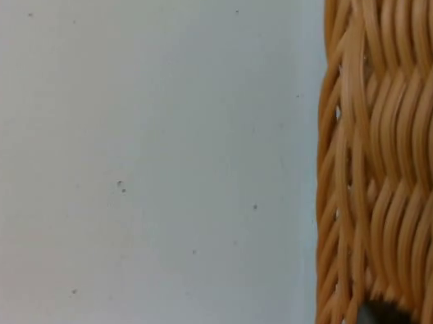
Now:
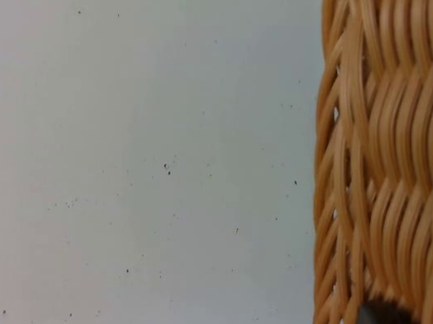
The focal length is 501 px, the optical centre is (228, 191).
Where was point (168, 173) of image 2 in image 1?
[125, 190]
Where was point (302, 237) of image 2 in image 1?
[260, 264]
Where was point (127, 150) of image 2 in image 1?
[82, 164]
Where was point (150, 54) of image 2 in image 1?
[115, 62]
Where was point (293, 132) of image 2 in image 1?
[258, 155]
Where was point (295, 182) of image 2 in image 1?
[257, 207]
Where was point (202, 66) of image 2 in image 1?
[169, 80]
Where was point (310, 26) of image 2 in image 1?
[283, 48]
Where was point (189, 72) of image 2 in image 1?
[155, 85]
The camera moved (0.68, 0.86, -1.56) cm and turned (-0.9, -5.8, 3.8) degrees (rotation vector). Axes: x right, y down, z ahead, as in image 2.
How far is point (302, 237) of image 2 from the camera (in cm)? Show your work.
Match in image 1: (260, 264)
Lens distortion: small
Without the rotation = (260, 264) rotated by (0.9, 5.8, -3.8) degrees = (316, 253)
Shift in y = 253 - 237 = 16 px
Pixels from centre = 253 - 191 = 62 px
Depth = (focal length × move down - pixels from centre × move ahead) / shift = (501 × 0.86 - 62 × (-1.56)) / 16 = (430.86 - (-96.72)) / 16 = 527.58 / 16 = 33.0 cm
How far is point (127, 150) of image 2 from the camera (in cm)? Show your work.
Match in image 1: (82, 164)
Lens distortion: small
Without the rotation = (82, 164) rotated by (0.9, 5.8, -3.8) degrees = (134, 165)
Shift in y = 165 - 150 = 15 px
Pixels from centre = 165 - 191 = -26 px
Depth = (focal length × move down - pixels from centre × move ahead) / shift = (501 × 0.86 - (-26) × (-1.56)) / 15 = (430.86 - 40.56) / 15 = 390.3 / 15 = 26.0 cm
